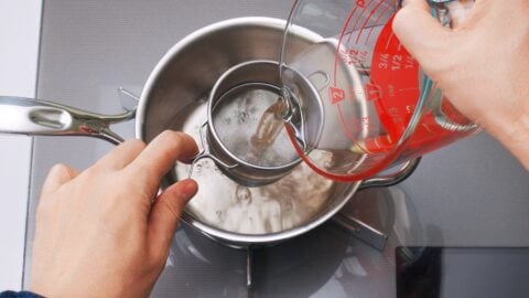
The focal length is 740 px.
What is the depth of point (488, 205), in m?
0.780
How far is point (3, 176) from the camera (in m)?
0.793
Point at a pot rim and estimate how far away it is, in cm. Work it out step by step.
Position in the image: (186, 215)
Edge pixels: (186, 36), (274, 242)
Size in the image = √((274 - 186)² + (242 - 36)²) = 224 px
Physical size ≈ 19.5 cm
Depth = focal length · physical size / size in the image = 740 · 19.5 / 224 = 64.4 cm
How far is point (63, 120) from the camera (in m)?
0.634
